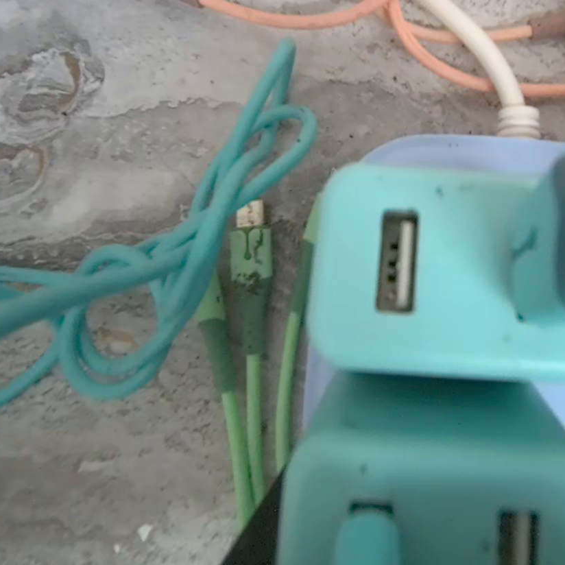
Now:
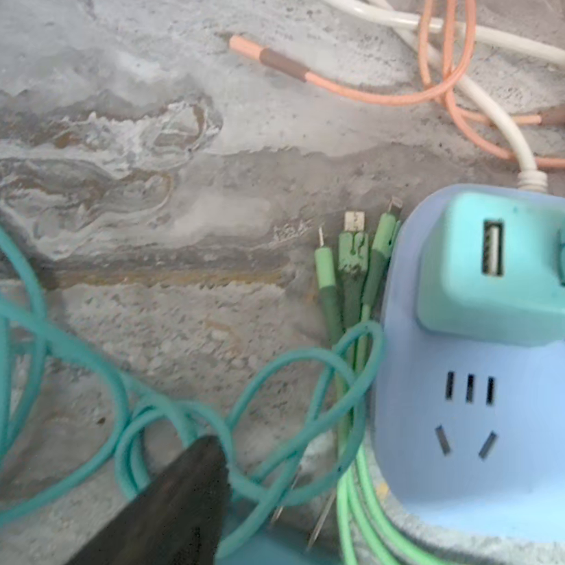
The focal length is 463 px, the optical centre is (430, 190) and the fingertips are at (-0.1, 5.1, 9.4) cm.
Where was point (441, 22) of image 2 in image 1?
out of view
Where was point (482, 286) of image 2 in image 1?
[378, 334]
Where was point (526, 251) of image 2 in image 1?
[457, 261]
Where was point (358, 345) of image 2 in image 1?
[266, 376]
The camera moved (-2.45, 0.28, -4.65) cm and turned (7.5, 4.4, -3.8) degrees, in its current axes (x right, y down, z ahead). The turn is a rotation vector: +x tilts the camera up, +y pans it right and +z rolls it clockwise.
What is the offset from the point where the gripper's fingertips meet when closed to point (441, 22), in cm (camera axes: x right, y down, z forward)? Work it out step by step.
Match in image 1: out of view, so can't triangulate
Depth ≈ 19.5 cm
Right of the camera ≈ 0.5 cm
Down from the camera ≈ -6.6 cm
Offset = (right, down, depth) − fingertips = (0.5, -6.6, 19.5) − (-0.1, 5.1, 9.4) = (0.6, -11.7, 10.1) cm
Between the fingers? no
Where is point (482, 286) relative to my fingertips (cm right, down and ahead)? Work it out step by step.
Match in image 1: (378, 334)
Lens distortion: small
With the camera's turn undone = (378, 334) rotated by (-7.5, -4.4, 3.8) degrees = (326, 401)
Shift in x = 326 − 482 = -156 px
Pixels from centre = 326 − 430 = -104 px
Depth = (focal length × move right − pixels from centre × move ahead) / shift = (463 × (-2.45) − (-104) × (-4.65)) / (-156) = (-1134.35 − 483.6) / (-156) = -1617.95 / (-156) = 10.4 cm
Right of the camera = (x − centre x) × depth / focal length = (482 − 430) × 10.4 / 463 = 1.2 cm
Down from the camera = (y − centre y) × depth / focal length = (286 − 190) × 10.4 / 463 = 2.2 cm
Offset = (right, down, depth) − fingertips = (1.2, 2.2, 10.4) − (-0.1, 5.1, 9.4) = (1.3, -2.9, 1.0) cm
Between the fingers? no
